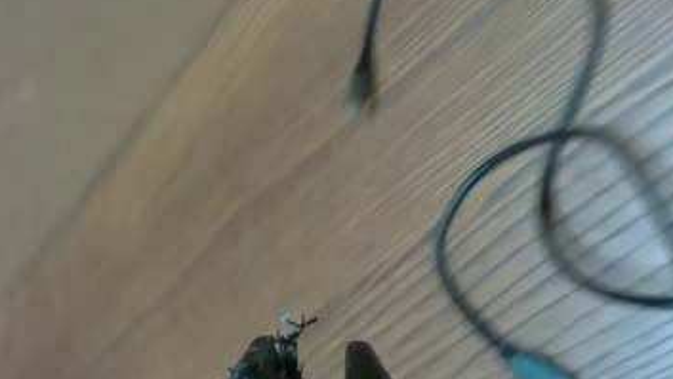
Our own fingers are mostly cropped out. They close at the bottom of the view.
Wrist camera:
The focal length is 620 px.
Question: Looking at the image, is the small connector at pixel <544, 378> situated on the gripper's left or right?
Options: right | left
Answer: right

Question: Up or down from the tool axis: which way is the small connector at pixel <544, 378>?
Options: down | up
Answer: down

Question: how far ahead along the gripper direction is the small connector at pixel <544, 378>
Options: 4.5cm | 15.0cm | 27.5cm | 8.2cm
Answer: 15.0cm

